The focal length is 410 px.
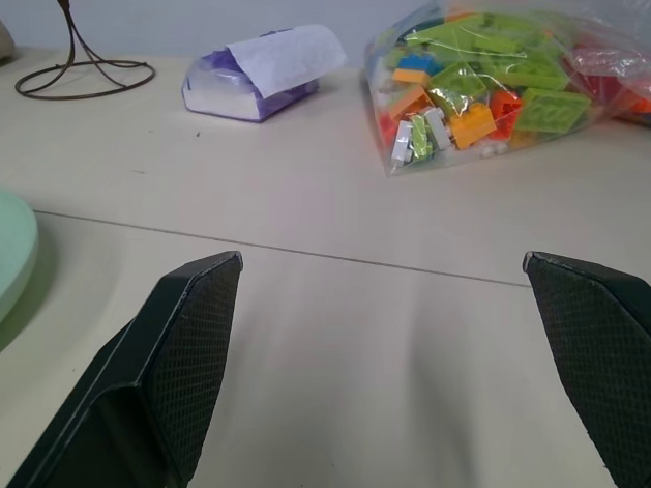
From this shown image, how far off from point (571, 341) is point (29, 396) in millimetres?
186

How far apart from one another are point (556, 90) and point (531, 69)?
3.5 centimetres

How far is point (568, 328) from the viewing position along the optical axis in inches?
3.37

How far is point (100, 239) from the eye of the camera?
0.783 ft

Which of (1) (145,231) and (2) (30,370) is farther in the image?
(1) (145,231)

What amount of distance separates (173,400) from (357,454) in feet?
0.33

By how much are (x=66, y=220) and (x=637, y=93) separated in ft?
1.48

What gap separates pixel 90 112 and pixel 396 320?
1.293 ft

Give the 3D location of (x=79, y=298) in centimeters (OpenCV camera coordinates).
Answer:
(-12.2, 2.7, 20.0)

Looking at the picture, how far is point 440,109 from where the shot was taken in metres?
0.33

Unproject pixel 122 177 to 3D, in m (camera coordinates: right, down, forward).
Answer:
(-0.152, -0.050, 0.303)

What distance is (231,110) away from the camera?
389mm

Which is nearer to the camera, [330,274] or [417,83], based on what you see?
[330,274]

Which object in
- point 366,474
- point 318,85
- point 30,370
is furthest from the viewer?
point 318,85

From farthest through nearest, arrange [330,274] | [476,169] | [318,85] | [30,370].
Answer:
1. [318,85]
2. [476,169]
3. [330,274]
4. [30,370]

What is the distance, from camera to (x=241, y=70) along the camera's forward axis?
0.39 meters

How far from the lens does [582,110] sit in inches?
14.55

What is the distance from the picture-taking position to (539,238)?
0.828 ft

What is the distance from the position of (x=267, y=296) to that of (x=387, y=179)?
0.15 m

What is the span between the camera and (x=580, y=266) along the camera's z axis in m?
0.08

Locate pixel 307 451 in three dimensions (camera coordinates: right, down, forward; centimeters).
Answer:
(-0.6, 7.2, 14.2)

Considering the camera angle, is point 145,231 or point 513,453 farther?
point 145,231

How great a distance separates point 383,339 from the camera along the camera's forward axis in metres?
0.19
